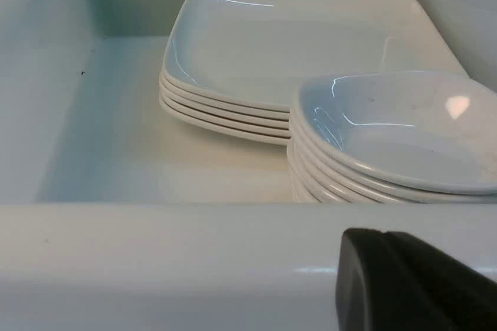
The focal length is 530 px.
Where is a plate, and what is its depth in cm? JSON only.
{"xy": [256, 40], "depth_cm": 48.2}
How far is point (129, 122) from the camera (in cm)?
45.0
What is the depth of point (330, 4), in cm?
53.4
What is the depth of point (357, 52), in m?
0.466
